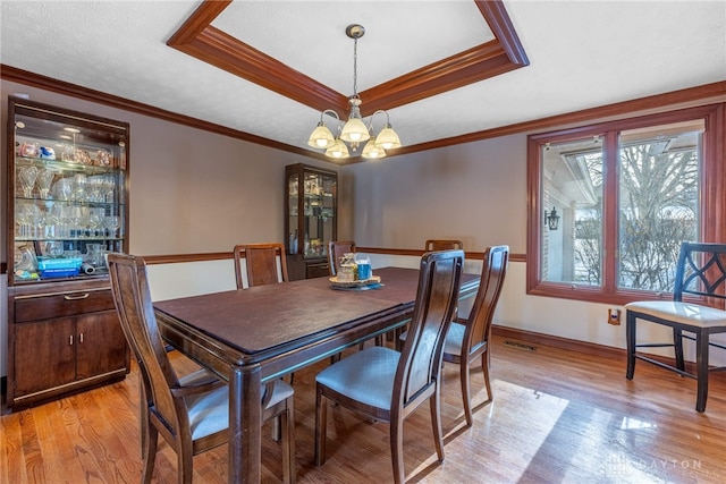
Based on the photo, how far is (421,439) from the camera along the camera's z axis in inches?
70.1

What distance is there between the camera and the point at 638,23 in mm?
1736

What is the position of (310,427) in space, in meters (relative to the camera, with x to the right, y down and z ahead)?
(-0.31, 1.10, 1.90)

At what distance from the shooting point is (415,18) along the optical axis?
1792mm

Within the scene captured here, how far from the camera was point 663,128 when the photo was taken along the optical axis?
2.73 metres

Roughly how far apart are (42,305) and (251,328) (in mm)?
1848

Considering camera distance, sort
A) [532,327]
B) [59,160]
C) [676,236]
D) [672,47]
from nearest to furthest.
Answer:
[672,47] < [59,160] < [676,236] < [532,327]

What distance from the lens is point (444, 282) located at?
4.42ft

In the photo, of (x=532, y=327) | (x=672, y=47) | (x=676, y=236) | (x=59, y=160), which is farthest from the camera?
(x=532, y=327)

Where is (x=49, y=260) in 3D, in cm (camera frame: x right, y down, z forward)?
(-216, 13, 221)

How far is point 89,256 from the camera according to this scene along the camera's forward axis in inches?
98.7

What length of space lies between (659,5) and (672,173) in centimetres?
173

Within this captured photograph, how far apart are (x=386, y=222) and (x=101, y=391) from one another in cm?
339

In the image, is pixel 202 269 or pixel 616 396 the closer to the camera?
pixel 616 396

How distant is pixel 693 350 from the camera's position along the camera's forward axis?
8.43 feet

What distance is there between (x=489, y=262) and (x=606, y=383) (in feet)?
5.18

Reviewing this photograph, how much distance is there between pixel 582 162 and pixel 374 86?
2.20 metres

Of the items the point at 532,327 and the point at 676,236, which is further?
the point at 532,327

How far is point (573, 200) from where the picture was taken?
126 inches

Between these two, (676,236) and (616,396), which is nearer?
(616,396)

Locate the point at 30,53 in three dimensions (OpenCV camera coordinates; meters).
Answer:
(-2.11, -1.19, 2.03)

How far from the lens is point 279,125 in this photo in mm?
3336

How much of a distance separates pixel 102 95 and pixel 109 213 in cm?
96
